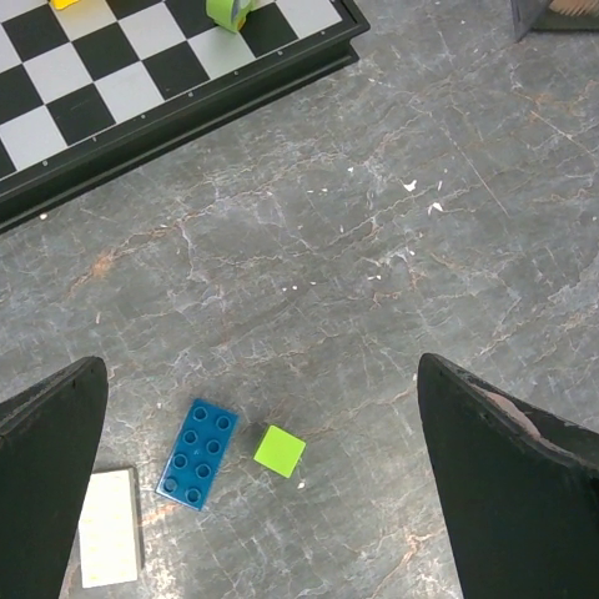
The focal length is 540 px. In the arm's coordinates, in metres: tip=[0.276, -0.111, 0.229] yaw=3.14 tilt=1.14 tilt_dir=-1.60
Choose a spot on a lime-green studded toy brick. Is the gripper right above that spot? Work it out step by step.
Lime-green studded toy brick: at (278, 454)
Going straight down, the gripper lands at: (245, 413)
Error right in the picture ≈ 0.020 m
Error up in the picture ≈ -0.027 m
Picture right, in the arm's axes = (cos(yaw), sin(yaw)) = (cos(3.14), sin(3.14)) = (-1.000, 0.002)
Picture up, in the arm's axes = (-sin(yaw), cos(yaw)) = (-0.002, -1.000)
Move = error right × picture right + error up × picture up = 0.020 × (-1.000, 0.002) + (-0.027) × (-0.002, -1.000) = (-0.020, 0.027) m
New position = tip + move = (0.276, -0.111) + (-0.020, 0.027) = (0.256, -0.084) m
Distance to move = √((-0.020)² + 0.027²) = 0.034 m
Lined up (within 0.02 m)? 0.034 ≥ 0.02, so no
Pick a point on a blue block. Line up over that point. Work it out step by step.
Blue block: at (209, 424)
Going straight down, the gripper lands at: (245, 413)
Error right in the picture ≈ -0.024 m
Error up in the picture ≈ -0.008 m
Picture right, in the arm's axes = (cos(yaw), sin(yaw)) = (cos(3.14), sin(3.14)) = (-1.000, 0.002)
Picture up, in the arm's axes = (-sin(yaw), cos(yaw)) = (-0.002, -1.000)
Move = error right × picture right + error up × picture up = -0.024 × (-1.000, 0.002) + (-0.008) × (-0.002, -1.000) = (0.024, 0.008) m
New position = tip + move = (0.276, -0.111) + (0.024, 0.008) = (0.300, -0.103) m
Distance to move = √(0.024² + 0.008²) = 0.025 m
Lined up to begin with (within 0.02 m)? 0.025 ≥ 0.02, so no
